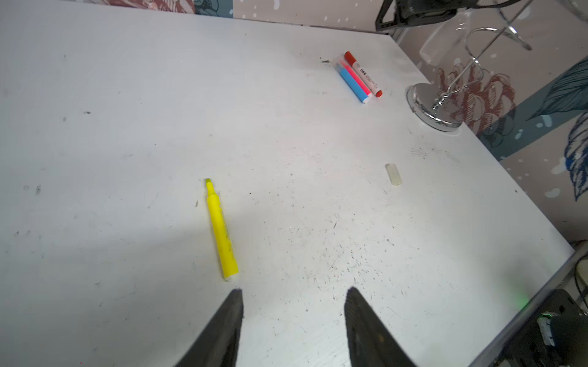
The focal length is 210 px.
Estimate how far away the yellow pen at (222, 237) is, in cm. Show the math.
Actual span ~ 11.6 cm
Edge pixels: (209, 179), (231, 275)
Span in the image = sqrt((231 - 209)**2 + (275 - 179)**2) = 98 px
Depth = focal length * actual span / span in the image = 210 * 11.6 / 98 = 24.9 cm
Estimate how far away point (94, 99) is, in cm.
28.9
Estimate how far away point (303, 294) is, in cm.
24.4
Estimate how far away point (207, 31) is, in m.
0.435
